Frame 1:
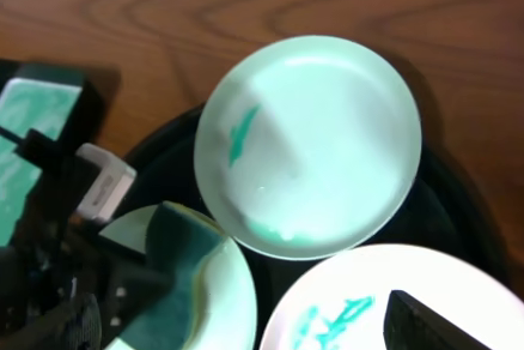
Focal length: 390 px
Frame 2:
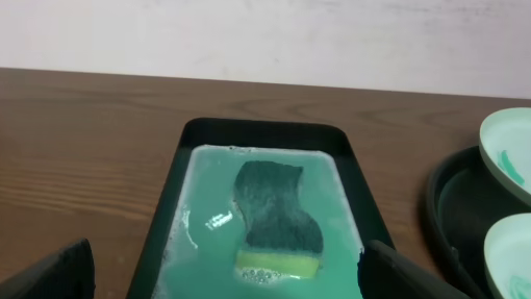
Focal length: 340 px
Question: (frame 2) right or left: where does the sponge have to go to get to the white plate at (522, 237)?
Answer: Right.

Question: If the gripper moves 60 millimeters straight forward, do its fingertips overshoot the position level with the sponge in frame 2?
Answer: No.

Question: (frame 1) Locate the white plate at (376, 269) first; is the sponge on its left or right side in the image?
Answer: Left.

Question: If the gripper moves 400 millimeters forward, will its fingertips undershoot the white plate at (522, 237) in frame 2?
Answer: No.

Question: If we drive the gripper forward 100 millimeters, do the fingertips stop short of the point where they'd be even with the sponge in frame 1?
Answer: Yes.

